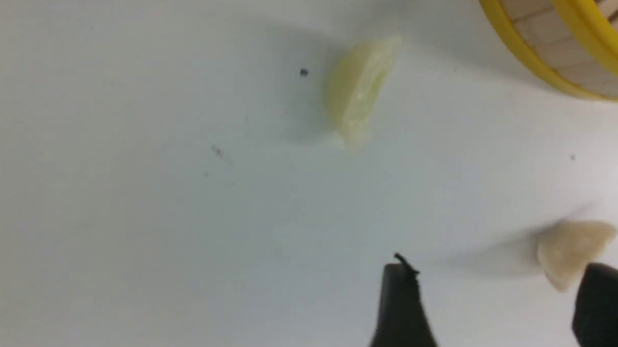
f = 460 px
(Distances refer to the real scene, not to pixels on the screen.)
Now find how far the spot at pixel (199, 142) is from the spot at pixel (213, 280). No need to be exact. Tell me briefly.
About 75 millimetres, straight-line.
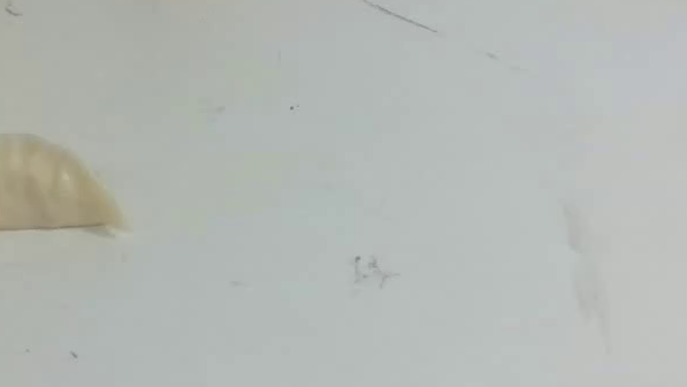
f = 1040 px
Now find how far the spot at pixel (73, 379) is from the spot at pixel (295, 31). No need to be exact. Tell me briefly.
About 195 millimetres, straight-line.
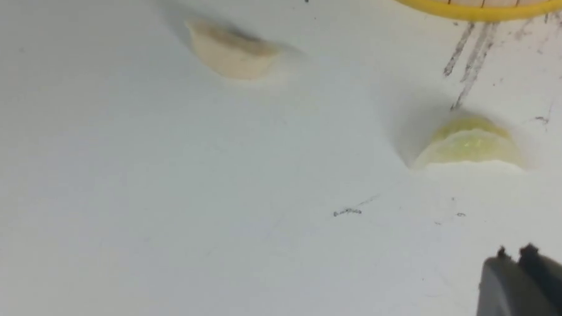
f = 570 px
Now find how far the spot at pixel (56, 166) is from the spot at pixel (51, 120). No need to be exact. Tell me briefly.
About 34 millimetres, straight-line.
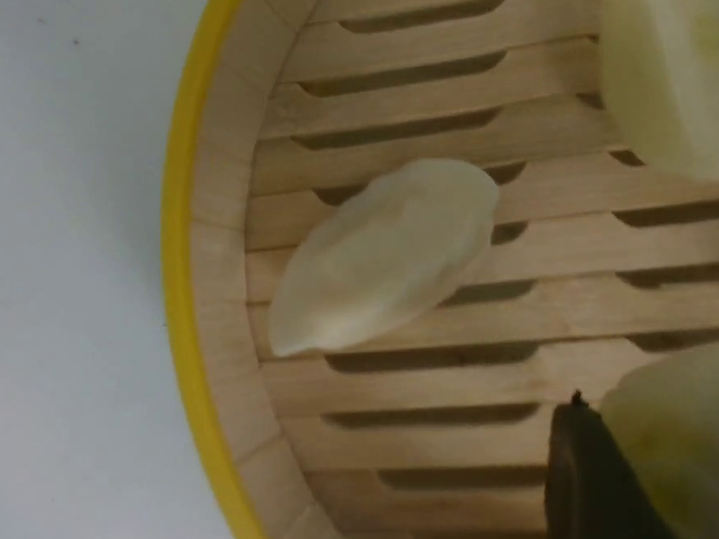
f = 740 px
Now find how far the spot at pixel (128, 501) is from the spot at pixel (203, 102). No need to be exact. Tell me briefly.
About 136 millimetres, straight-line.
